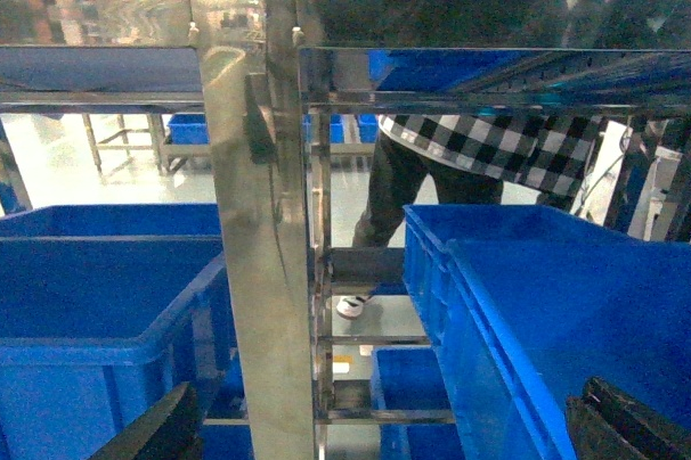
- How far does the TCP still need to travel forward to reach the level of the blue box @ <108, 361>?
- 7.6 inches
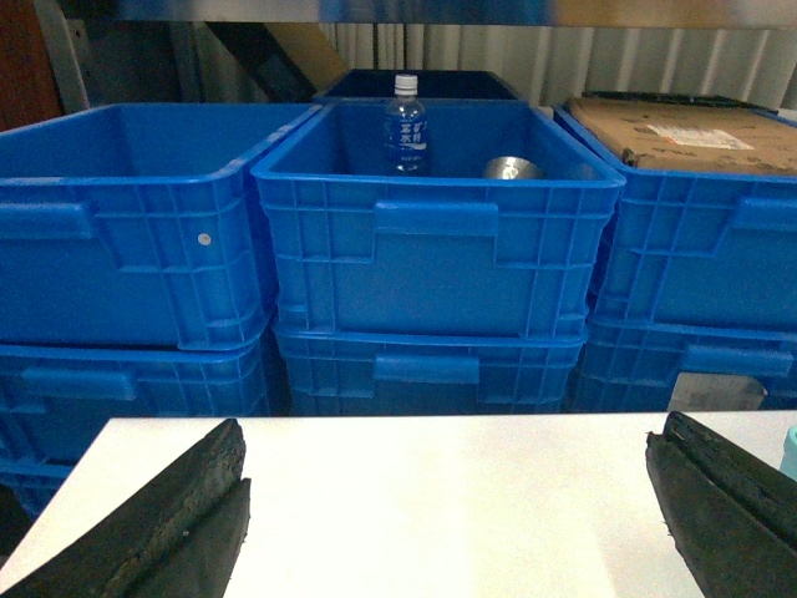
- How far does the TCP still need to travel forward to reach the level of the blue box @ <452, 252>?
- 13.2 inches
